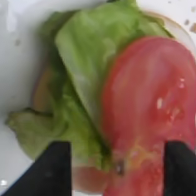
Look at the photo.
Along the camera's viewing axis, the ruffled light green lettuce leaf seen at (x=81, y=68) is 14.9 cm out.
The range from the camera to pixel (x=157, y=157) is 16.9 cm.
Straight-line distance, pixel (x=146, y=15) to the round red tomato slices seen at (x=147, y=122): 4.7 cm.
